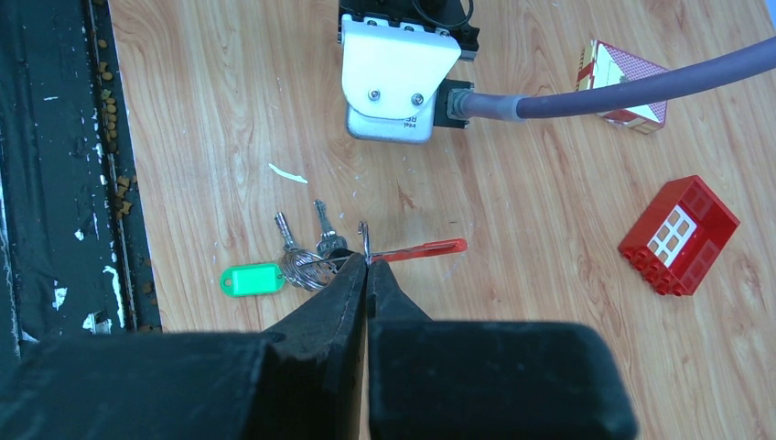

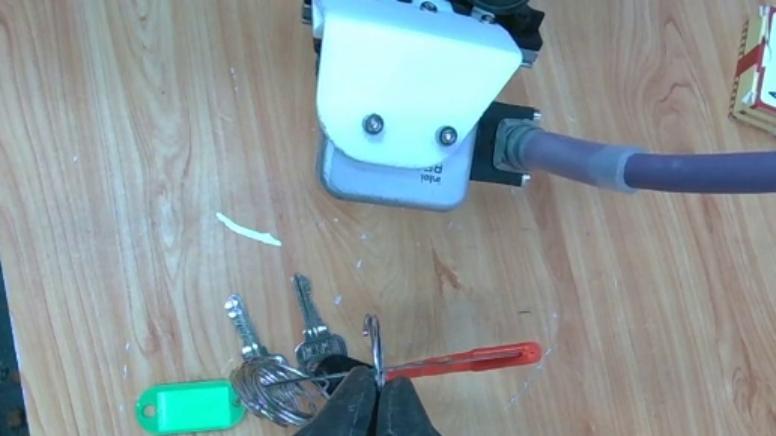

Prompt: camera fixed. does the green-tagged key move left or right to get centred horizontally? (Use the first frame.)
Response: right

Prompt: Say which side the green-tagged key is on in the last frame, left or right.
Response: left

